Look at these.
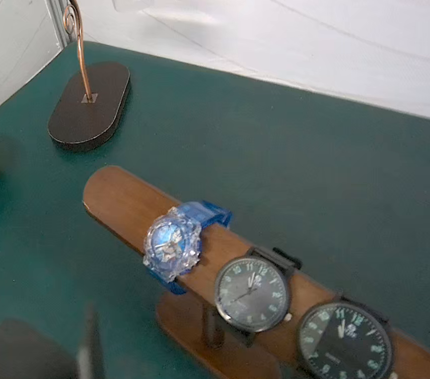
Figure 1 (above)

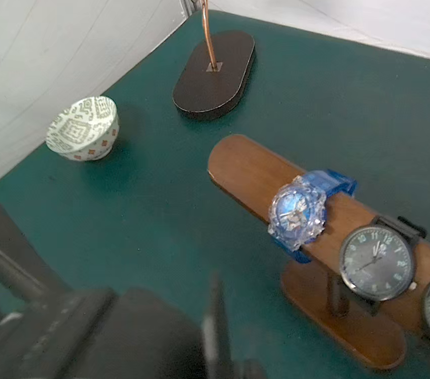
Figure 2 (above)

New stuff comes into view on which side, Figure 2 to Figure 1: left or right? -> Right.
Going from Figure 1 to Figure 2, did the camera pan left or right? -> Left.
